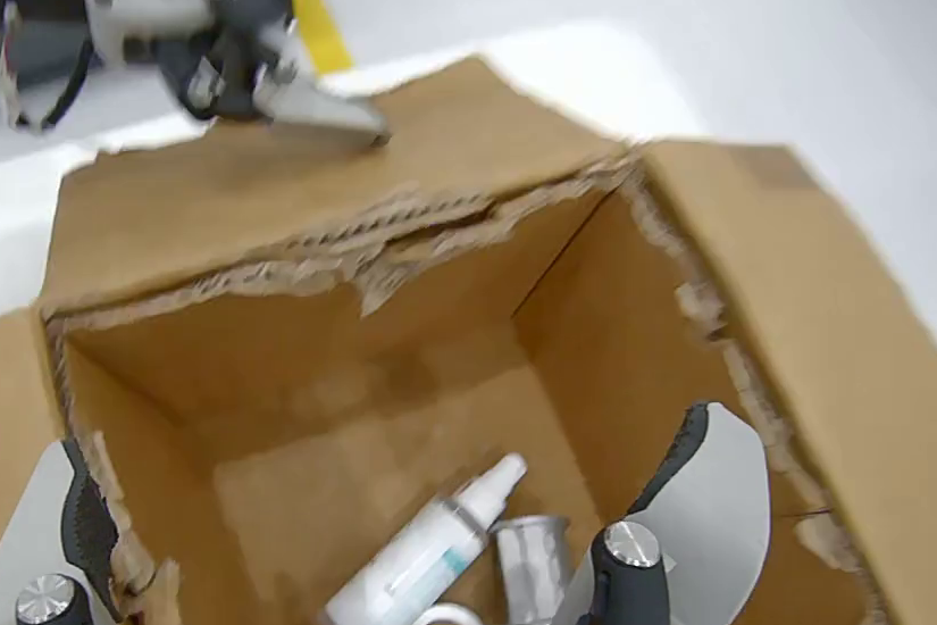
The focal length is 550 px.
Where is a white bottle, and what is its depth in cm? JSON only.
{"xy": [426, 557], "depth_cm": 28.4}
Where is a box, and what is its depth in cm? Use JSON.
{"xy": [279, 341], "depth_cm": 25.5}
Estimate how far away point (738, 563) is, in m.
0.08
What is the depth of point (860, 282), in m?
0.20
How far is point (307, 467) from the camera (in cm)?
32.4
